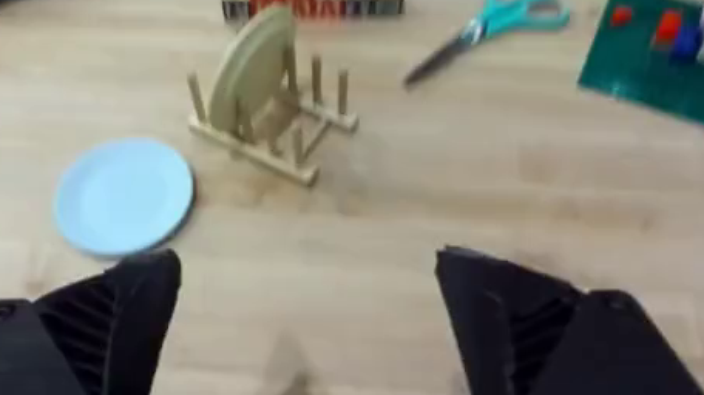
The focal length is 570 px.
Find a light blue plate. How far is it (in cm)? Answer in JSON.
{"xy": [125, 196], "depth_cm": 46.9}
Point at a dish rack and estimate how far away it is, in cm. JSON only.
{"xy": [272, 114], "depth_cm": 50.6}
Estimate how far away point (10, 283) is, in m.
0.440
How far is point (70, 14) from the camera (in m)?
0.592
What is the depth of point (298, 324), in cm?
41.5
